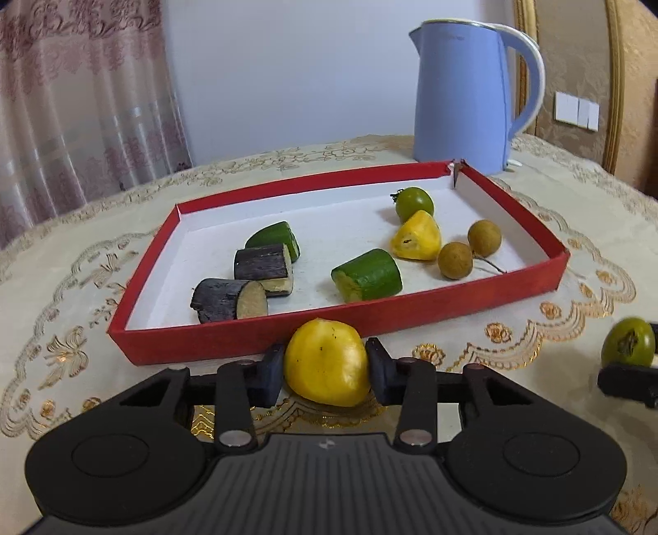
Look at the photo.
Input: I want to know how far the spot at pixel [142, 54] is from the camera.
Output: 0.803 meters
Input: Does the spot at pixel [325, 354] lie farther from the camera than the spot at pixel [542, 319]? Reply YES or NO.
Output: NO
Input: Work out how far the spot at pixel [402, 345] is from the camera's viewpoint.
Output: 0.174 meters
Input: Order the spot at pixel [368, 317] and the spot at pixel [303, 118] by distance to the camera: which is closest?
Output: the spot at pixel [368, 317]
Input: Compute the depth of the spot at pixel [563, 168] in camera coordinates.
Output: 0.427 meters
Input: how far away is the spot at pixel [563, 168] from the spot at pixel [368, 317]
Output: 0.544 meters
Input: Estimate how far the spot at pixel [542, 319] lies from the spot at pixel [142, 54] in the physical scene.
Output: 1.388 meters
